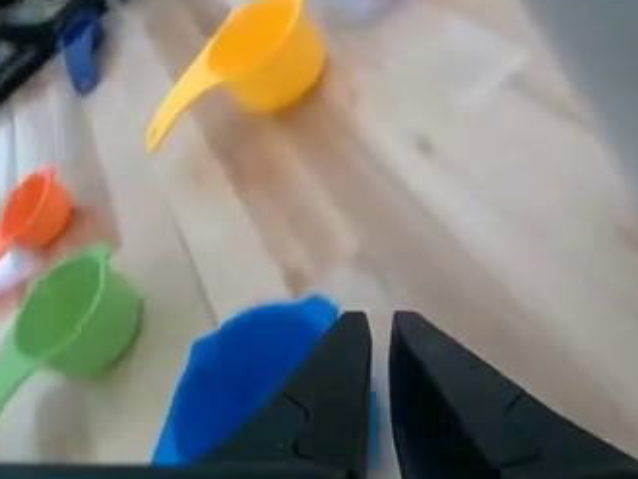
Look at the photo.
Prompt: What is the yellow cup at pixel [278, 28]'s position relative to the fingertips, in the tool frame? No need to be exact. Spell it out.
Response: left: four centimetres / up: three centimetres / forward: thirty-five centimetres

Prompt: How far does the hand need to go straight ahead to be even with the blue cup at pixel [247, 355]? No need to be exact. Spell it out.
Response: thirteen centimetres

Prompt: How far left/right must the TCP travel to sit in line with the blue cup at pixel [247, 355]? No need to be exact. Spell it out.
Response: left: four centimetres

